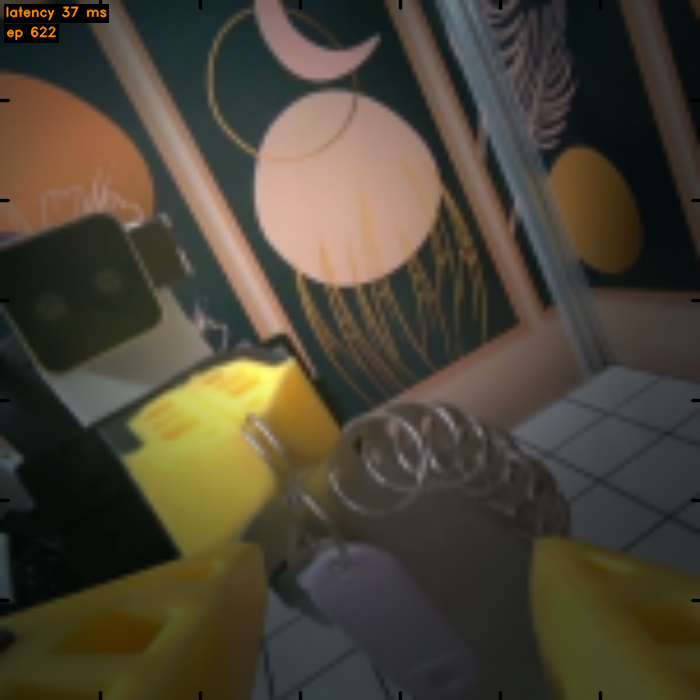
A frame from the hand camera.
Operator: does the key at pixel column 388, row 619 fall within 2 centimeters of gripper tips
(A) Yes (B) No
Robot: B
